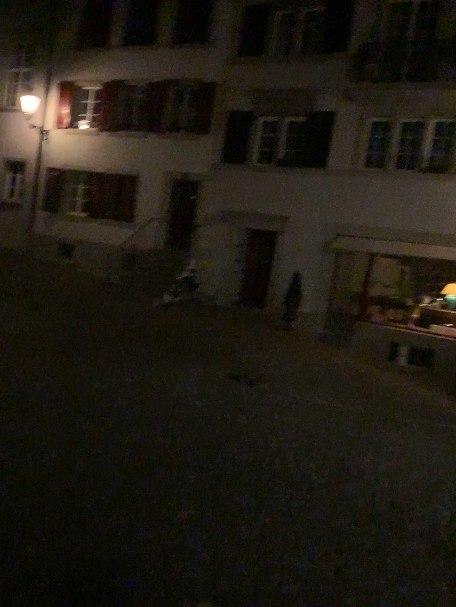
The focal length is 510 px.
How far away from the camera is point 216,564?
9.07 feet

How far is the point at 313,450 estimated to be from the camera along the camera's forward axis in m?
4.92

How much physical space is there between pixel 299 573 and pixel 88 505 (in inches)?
50.7

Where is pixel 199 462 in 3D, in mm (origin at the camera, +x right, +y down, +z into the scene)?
(-221, 1326, 4051)

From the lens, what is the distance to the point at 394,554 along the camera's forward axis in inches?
129

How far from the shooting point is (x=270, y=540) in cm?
310

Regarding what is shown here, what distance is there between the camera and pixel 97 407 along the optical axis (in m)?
4.65

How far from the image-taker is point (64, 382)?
4973mm

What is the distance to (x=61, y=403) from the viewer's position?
4.50 m

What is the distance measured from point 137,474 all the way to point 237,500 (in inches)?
28.7

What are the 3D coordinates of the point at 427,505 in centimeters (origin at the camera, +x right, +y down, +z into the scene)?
(169, 176, 428)

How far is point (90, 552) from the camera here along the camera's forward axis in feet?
8.42

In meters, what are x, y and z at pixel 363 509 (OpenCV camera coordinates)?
(1.04, 1.63, 3.87)

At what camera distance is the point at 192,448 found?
429 centimetres
